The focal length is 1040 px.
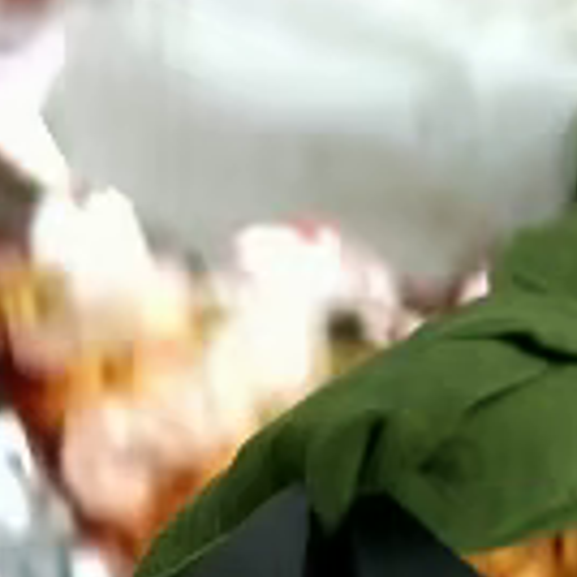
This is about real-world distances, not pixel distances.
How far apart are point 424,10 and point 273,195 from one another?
101 mm

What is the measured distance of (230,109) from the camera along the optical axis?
0.440 metres

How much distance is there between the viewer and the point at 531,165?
0.440 metres

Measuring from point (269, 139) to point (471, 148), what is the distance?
0.085 meters

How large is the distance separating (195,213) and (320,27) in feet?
0.306

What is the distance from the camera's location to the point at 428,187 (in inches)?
17.38

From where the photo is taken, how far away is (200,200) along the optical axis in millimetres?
443

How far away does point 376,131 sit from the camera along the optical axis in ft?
1.430

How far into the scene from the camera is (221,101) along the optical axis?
1.444 ft

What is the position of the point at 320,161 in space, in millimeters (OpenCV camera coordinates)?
(14, -53, 440)

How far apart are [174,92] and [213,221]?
0.057 metres

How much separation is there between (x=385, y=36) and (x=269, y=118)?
0.195 feet

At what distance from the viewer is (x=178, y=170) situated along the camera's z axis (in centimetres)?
44.3

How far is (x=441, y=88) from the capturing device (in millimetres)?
436

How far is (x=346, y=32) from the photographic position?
0.439 m

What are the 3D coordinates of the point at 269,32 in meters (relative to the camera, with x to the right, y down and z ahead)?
(-0.008, -0.107, 0.440)

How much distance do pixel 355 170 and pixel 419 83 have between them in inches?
1.75

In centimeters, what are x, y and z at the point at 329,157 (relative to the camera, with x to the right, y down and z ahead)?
(1.7, -5.5, 43.9)
